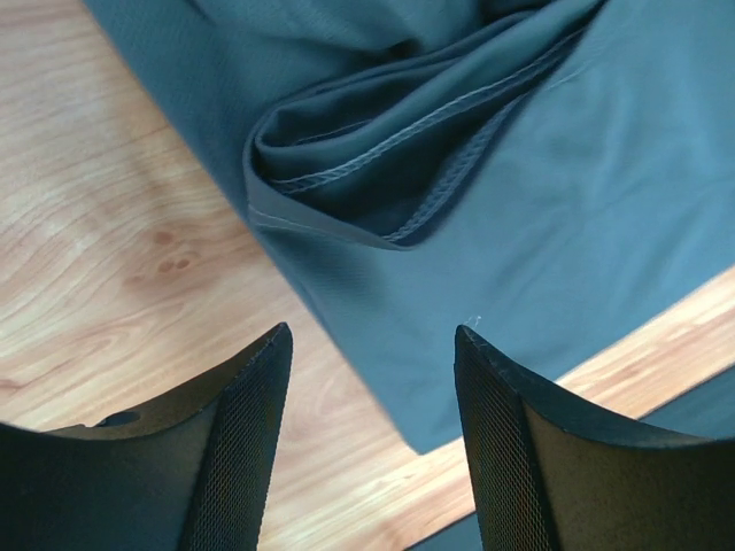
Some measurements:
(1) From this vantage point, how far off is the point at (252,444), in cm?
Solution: Looks like 10.1 centimeters.
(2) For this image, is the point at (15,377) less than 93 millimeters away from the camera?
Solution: No
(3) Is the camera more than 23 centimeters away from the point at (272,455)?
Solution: No
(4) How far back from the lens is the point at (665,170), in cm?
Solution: Close to 19.8 centimeters.
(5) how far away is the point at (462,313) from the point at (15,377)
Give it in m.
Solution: Roughly 0.169 meters in a straight line.
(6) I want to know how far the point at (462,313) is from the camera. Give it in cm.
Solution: Depth: 19.2 centimeters.
